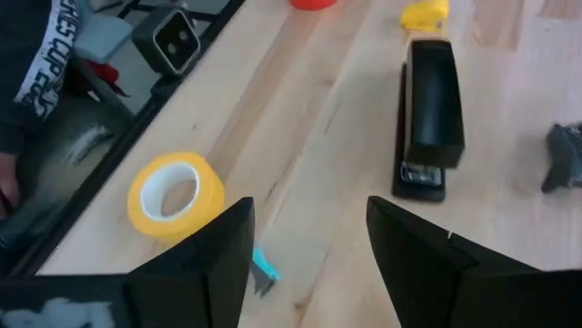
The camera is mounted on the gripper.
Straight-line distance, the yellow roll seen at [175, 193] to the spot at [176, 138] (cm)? about 5.4 centimetres
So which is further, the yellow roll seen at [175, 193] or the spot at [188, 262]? the yellow roll seen at [175, 193]
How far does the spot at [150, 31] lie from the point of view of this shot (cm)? about 24.8 centimetres
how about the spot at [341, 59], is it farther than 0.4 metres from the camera no
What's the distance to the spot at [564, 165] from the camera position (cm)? about 17.3 centimetres
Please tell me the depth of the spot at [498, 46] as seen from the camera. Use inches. about 9.8 inches
